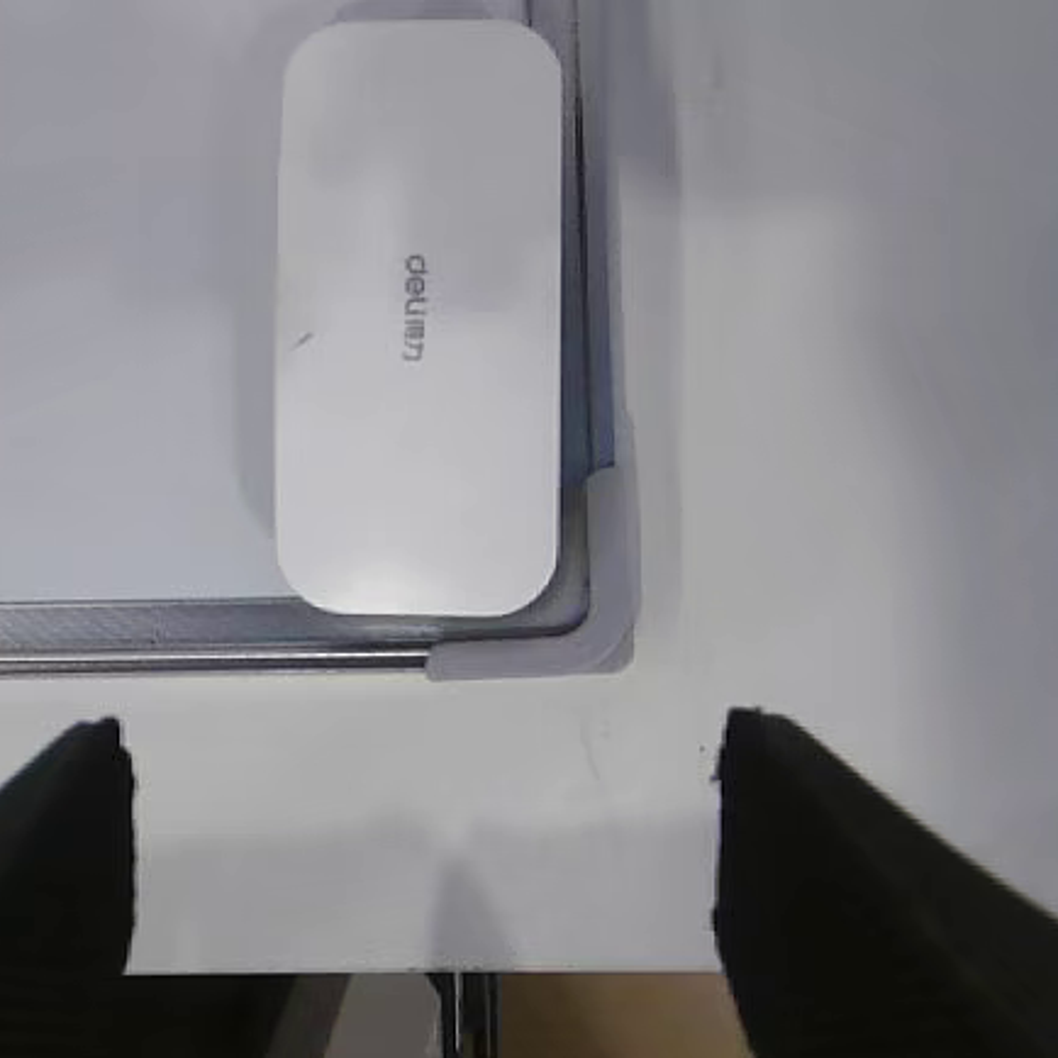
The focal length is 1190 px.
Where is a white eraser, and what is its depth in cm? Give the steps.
Position in the image: (420, 123)
Endpoints: (279, 318), (559, 318)
Size in pixels = 559 - 279 = 280 px
Physical size ≈ 6.1 cm
Distance from the camera = focal length × physical size / size in pixels = 1190 × 6.1 / 280 = 25.9 cm
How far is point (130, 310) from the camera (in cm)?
29.8
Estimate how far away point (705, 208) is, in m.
0.29
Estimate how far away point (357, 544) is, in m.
0.26
